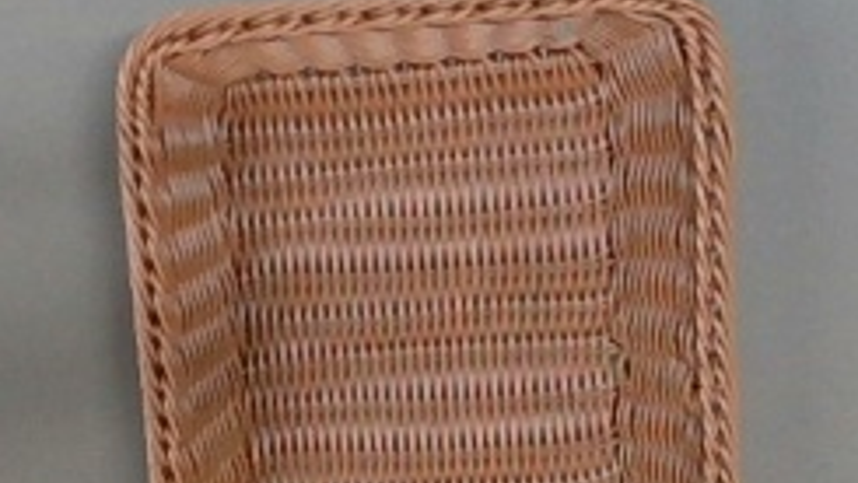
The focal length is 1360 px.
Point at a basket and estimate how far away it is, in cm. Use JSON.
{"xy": [432, 222], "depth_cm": 60.9}
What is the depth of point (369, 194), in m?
0.609
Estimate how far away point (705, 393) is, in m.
0.557
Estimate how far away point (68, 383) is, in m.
0.634
